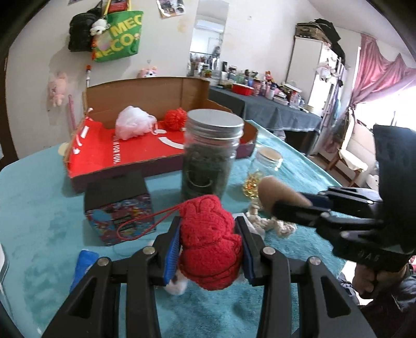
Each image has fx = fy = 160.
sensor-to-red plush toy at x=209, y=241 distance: 8.7 centimetres.
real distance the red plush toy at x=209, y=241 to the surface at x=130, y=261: 4.6 centimetres.
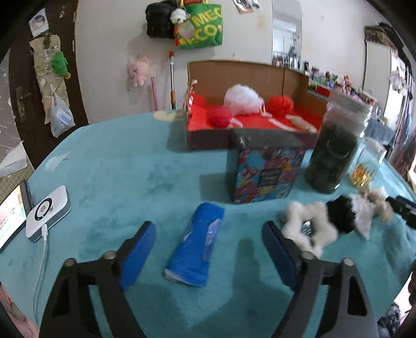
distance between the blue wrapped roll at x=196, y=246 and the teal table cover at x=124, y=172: 15.9 centimetres.
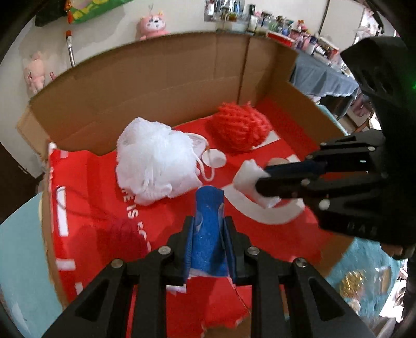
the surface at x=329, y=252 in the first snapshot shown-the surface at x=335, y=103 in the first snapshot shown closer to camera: The surface at x=329, y=252 in the first snapshot shown.
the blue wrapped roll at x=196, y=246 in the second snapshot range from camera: 11.1 centimetres.
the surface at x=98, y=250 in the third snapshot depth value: 12.3 centimetres.
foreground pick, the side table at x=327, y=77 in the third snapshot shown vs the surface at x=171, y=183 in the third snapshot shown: The surface at x=171, y=183 in the third snapshot shown.
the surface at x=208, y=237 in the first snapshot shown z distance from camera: 8.9 centimetres.
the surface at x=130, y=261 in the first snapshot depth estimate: 6.6 centimetres.
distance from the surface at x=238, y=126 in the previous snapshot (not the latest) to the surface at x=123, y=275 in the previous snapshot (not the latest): 28.1 centimetres.
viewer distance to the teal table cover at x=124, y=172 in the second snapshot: 20.6 centimetres.
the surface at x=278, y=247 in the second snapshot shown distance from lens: 8.2 centimetres.
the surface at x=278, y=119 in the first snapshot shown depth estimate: 100.1 centimetres.
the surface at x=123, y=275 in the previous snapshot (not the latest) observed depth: 6.1 centimetres.
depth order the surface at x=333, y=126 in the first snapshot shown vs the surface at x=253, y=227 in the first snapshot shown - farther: The surface at x=333, y=126 in the first snapshot shown.
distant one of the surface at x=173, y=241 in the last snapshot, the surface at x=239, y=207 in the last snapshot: The surface at x=239, y=207 in the last snapshot.
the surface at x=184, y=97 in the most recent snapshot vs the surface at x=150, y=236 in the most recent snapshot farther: The surface at x=184, y=97 in the most recent snapshot.
